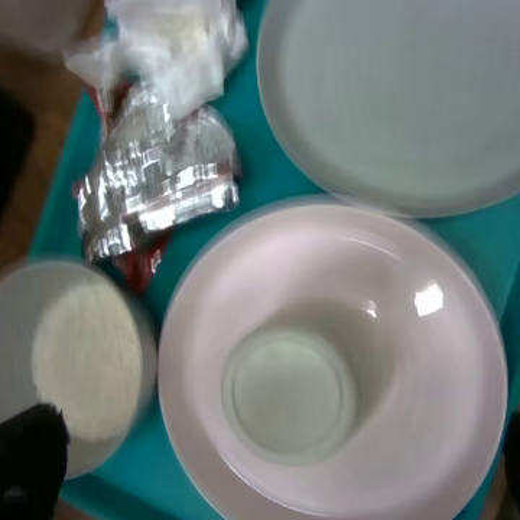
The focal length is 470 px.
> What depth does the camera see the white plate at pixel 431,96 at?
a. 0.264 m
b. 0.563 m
a. 0.264 m
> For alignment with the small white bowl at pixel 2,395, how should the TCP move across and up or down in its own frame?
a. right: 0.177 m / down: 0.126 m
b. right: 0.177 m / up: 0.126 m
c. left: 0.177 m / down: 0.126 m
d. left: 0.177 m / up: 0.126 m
c. left: 0.177 m / down: 0.126 m
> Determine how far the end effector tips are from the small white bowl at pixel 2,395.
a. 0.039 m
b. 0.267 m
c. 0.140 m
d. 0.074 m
b. 0.267 m
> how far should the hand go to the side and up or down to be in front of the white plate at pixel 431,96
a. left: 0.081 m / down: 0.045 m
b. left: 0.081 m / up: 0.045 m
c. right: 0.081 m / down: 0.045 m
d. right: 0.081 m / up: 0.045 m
d. right: 0.081 m / up: 0.045 m
